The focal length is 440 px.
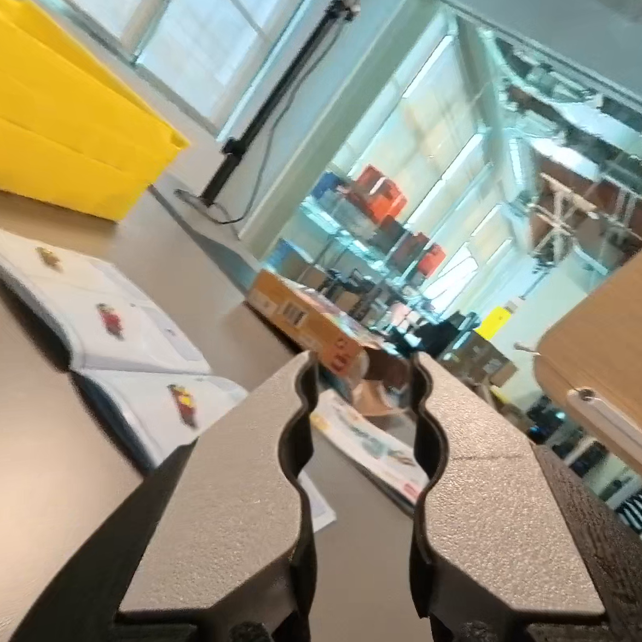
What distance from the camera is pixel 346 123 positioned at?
3.759 metres

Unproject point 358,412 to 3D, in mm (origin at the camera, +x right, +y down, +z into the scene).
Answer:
(42, 102, 459)

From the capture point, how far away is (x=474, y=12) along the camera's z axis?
3206mm

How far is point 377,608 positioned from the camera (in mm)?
216

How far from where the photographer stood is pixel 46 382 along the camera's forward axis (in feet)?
0.714

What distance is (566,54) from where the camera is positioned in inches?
110.70

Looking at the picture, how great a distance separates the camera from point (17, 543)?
5.60 inches

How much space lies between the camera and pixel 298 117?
3595 mm

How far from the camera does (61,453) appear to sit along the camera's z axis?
18.5cm

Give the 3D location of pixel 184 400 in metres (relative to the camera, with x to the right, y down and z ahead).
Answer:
(-0.076, 0.048, 0.256)

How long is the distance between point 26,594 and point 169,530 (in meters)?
0.096

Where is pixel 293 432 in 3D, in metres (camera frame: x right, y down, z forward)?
(-0.006, 0.026, 0.099)

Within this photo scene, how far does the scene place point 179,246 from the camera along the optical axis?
1.820 feet

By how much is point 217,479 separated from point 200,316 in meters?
0.337
